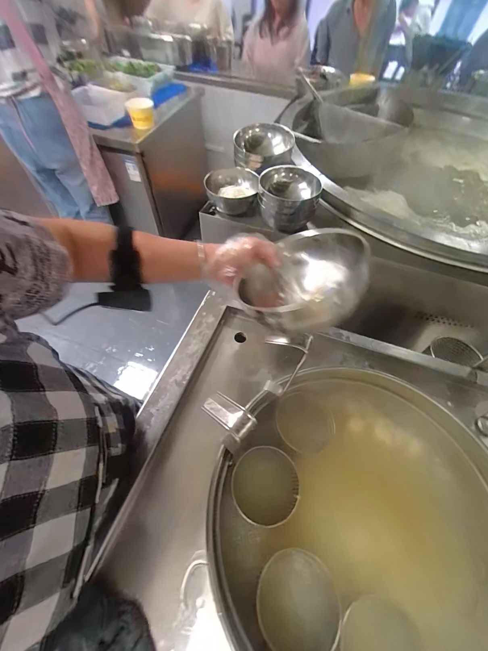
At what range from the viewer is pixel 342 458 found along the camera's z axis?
0.628 metres

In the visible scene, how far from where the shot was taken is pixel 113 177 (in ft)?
4.063

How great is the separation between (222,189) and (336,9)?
2139mm

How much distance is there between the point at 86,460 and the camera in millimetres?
230

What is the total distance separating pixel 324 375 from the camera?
589mm

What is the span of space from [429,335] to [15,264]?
1034 mm

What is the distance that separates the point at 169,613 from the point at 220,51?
7.502 feet

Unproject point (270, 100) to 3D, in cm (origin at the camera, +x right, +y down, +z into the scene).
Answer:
(14.5, -122.0, 145.5)

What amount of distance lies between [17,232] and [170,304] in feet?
4.590

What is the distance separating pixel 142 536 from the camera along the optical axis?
46.8 centimetres

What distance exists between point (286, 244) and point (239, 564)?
546mm

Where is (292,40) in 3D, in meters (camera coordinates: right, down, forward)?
(0.333, -1.950, 1.840)

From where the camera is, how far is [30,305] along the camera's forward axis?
25.7cm

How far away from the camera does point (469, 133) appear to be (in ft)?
3.777

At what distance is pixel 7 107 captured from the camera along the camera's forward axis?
2.971ft

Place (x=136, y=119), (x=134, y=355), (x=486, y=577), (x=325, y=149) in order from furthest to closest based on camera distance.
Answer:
(x=134, y=355)
(x=136, y=119)
(x=325, y=149)
(x=486, y=577)

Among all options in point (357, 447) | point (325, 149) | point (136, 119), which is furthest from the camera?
point (136, 119)

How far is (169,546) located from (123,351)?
1139 millimetres

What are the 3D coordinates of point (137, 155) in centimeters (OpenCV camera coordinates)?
(-44.7, -71.2, 112.6)

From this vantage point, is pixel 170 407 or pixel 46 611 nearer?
pixel 46 611

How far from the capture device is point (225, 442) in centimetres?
47.9

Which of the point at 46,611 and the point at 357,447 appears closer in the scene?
the point at 46,611

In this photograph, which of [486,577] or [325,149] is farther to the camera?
[325,149]
